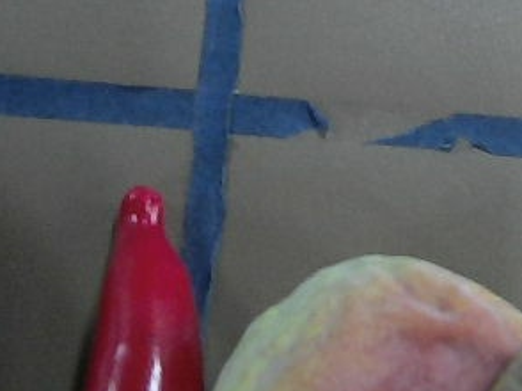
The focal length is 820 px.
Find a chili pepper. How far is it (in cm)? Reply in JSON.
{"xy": [144, 388], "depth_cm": 16.1}
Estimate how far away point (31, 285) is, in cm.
19.2
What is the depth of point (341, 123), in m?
0.204
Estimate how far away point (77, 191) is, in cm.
19.7
